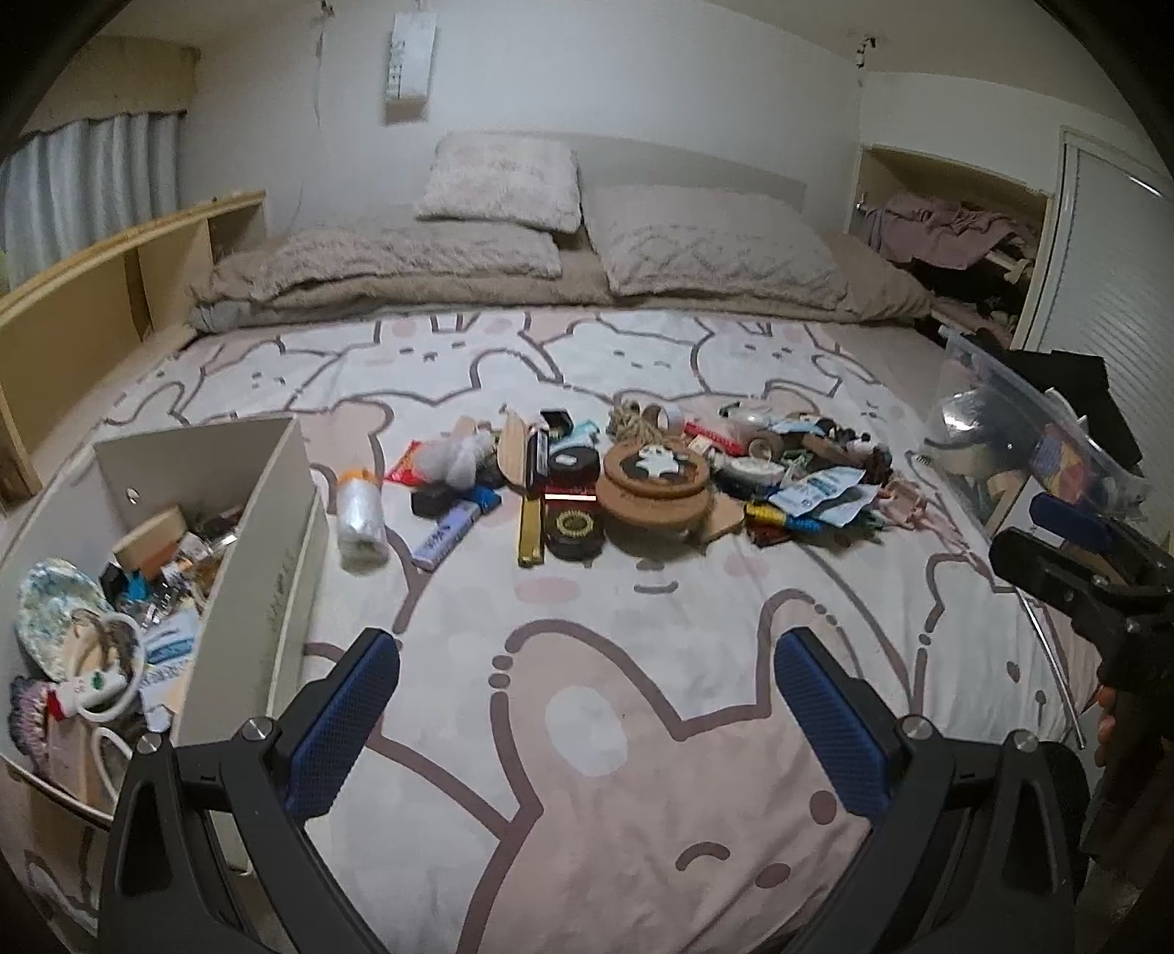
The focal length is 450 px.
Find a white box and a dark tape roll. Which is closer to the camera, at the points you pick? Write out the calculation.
White box: pixel (246, 664), depth ≈ 18.0 cm
Dark tape roll: pixel (577, 465), depth ≈ 40.4 cm
Comparison: 18.0 < 40.4
Closer: white box
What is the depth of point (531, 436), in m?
0.439
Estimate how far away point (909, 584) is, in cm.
34.8
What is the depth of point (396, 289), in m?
0.770
